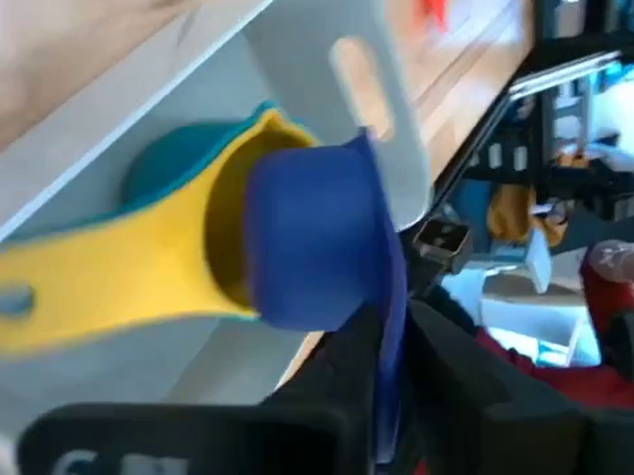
Q1. Camera distance of the yellow measuring cup located at (110,283)?
[A] 2 cm [B] 8 cm [C] 4 cm [D] 14 cm
A1. D

Q2. What depth would a depth sensor at the camera report for the point at (609,115)?
[A] 185 cm [B] 281 cm
A2. B

Q3. How far from the camera would you say the point at (148,133) is?
[A] 39 cm [B] 20 cm
A3. B

Q4. Does the point at (153,244) lie farther from the camera than the point at (87,67)?
[A] No [B] Yes
A4. A

Q5. For the point at (531,184) and the point at (85,387), whose distance to the camera is larger?
[A] the point at (85,387) [B] the point at (531,184)
A5. B

Q6. the depth at the point at (17,205)?
[A] 5 cm [B] 9 cm
A6. B

Q7. How far is the point at (148,133) away from the yellow measuring cup located at (110,283)?
[A] 4 cm [B] 9 cm
A7. B

Q8. How far is the point at (85,387) from the point at (17,205)?
[A] 6 cm [B] 13 cm [C] 3 cm
A8. B

